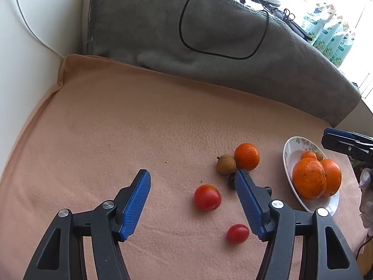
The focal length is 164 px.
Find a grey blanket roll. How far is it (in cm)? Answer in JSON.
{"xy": [209, 40], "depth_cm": 26.5}
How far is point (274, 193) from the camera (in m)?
0.221
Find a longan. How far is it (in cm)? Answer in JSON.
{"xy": [226, 164], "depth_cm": 20.9}
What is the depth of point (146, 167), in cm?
19.5
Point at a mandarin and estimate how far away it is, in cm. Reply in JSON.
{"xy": [247, 157], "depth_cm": 21.5}
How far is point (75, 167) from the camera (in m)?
0.159
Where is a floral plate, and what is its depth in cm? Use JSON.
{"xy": [290, 149], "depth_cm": 26.8}
